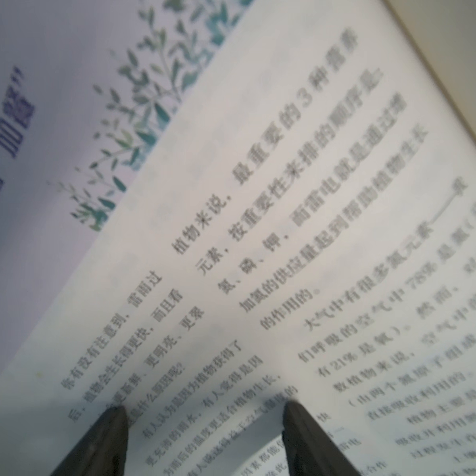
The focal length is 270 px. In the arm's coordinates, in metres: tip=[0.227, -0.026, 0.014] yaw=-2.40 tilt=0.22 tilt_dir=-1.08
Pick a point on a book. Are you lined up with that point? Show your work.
Book: pixel (210, 210)
Spot straight below the gripper: (208, 396)
Error right in the image ~ 0.000 m
Error up in the image ~ 0.064 m
Image right, in the arm's axes = (cos(yaw), sin(yaw)) = (cos(-2.40), sin(-2.40)) = (-0.737, -0.675)
Image up, in the arm's axes = (-sin(yaw), cos(yaw)) = (0.675, -0.737)
Move = error right * image right + error up * image up = 0.000 * (-0.737, -0.675) + 0.064 * (0.675, -0.737) = (0.043, -0.047) m
Goal = tip + move = (0.227, -0.026) + (0.043, -0.047) = (0.270, -0.073) m
Length of the move = sqrt(0.043**2 + (-0.047)**2) = 0.064 m
Lined up (within 0.02 m)? 0.064 >= 0.02, so no
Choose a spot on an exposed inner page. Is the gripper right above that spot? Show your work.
Exposed inner page: pixel (315, 260)
Spot straight below the gripper: (208, 396)
Error right in the image ~ 0.030 m
Error up in the image ~ 0.050 m
Image right, in the arm's axes = (cos(yaw), sin(yaw)) = (cos(-2.40), sin(-2.40)) = (-0.737, -0.675)
Image up, in the arm's axes = (-sin(yaw), cos(yaw)) = (0.675, -0.737)
Move = error right * image right + error up * image up = 0.030 * (-0.737, -0.675) + 0.050 * (0.675, -0.737) = (0.012, -0.057) m
Goal = tip + move = (0.227, -0.026) + (0.012, -0.057) = (0.239, -0.083) m
Length of the move = sqrt(0.012**2 + (-0.057)**2) = 0.058 m
Lined up (within 0.02 m)? 0.058 >= 0.02, so no
